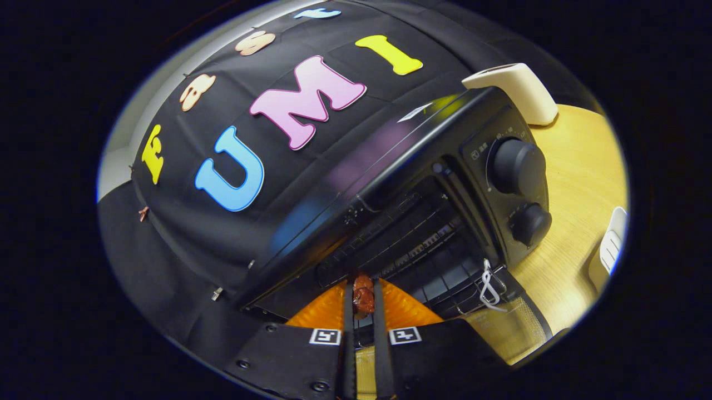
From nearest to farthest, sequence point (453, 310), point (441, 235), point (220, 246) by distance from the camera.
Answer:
1. point (453, 310)
2. point (441, 235)
3. point (220, 246)

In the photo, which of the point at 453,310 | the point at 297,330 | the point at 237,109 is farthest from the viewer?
the point at 237,109

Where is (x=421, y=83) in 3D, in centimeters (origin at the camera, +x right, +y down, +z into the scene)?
(22.6, -53.0, 49.4)

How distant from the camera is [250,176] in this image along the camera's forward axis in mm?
571

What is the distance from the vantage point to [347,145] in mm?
564

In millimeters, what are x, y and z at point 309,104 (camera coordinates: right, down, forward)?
(-174, -398, 505)

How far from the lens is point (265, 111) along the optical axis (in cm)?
49.6

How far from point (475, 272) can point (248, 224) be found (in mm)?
737

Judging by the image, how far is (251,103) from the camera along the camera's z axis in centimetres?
47.3

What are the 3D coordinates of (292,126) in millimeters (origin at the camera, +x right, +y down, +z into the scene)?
(-230, -312, 529)

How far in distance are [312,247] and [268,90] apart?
70.6 centimetres

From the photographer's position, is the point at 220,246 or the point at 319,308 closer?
the point at 319,308

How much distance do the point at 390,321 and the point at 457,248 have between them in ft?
0.569

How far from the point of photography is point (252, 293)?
0.120 m

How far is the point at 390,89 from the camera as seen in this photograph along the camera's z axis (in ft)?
1.646

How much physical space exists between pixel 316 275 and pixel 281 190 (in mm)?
432

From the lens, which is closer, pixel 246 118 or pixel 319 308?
pixel 319 308

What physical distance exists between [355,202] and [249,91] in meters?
0.751

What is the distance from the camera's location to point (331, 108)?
517mm

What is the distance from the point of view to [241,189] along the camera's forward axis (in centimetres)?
58.0

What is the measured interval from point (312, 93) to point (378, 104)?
230 mm

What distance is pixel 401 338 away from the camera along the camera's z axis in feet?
0.185
